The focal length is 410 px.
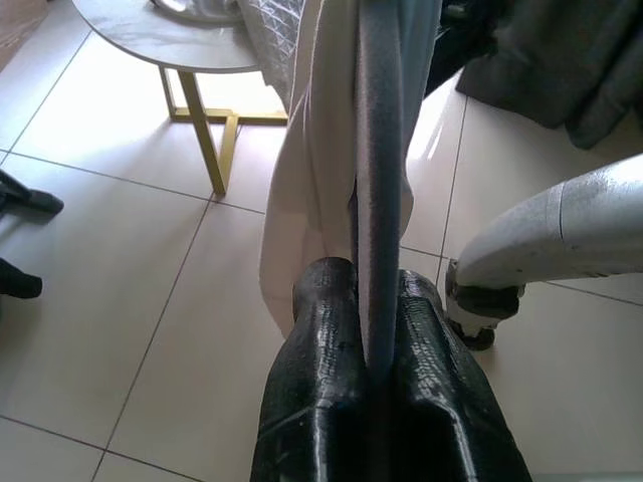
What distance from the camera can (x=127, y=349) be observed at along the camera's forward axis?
852 millimetres

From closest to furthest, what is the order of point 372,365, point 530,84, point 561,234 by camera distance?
point 372,365
point 561,234
point 530,84

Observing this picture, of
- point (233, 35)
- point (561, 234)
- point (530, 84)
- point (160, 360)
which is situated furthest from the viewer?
point (530, 84)

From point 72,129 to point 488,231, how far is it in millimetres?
1061

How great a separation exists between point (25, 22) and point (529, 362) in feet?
5.373

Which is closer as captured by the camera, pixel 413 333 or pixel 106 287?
pixel 413 333

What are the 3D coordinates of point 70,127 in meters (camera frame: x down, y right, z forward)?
(-0.295, -0.670, 1.043)

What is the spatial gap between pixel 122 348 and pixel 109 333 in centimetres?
4.6

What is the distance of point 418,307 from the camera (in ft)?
0.241

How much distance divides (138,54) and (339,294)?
58.6 cm

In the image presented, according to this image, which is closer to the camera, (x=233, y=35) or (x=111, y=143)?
(x=233, y=35)

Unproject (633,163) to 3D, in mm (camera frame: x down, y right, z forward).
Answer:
(-66, 266, 342)

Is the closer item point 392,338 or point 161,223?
point 392,338

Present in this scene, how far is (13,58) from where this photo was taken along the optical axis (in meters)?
1.131

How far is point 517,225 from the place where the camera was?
1.428ft

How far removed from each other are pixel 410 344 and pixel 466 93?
1.264 m

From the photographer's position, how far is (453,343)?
0.072 metres

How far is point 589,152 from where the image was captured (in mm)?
1097

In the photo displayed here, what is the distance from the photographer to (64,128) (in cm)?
104.2

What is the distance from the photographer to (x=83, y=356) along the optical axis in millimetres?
852

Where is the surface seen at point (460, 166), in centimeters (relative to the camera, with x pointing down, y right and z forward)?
(-19.8, 36.5, 108.2)

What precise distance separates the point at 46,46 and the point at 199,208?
0.727 m

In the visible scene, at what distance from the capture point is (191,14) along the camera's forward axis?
1.798 feet
